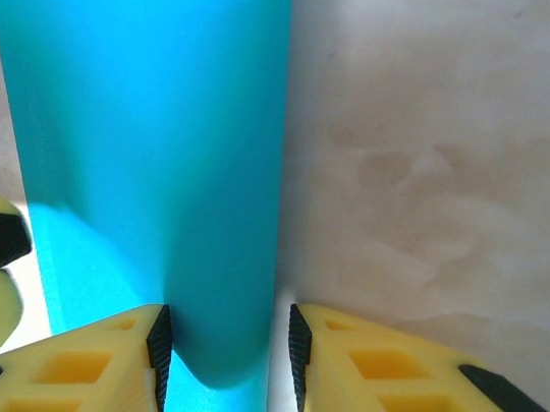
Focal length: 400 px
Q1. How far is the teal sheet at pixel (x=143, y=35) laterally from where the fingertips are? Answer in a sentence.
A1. The lateral shift required before the jaws line up with the teal sheet at pixel (x=143, y=35) is 0.019 m to the left.

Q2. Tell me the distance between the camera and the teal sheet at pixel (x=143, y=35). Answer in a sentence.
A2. The depth of the teal sheet at pixel (x=143, y=35) is 0.087 m.

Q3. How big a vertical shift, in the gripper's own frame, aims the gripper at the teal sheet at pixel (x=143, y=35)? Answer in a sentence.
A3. In the end effector frame, the vertical misalignment between the approach axis and the teal sheet at pixel (x=143, y=35) is 0.061 m up.

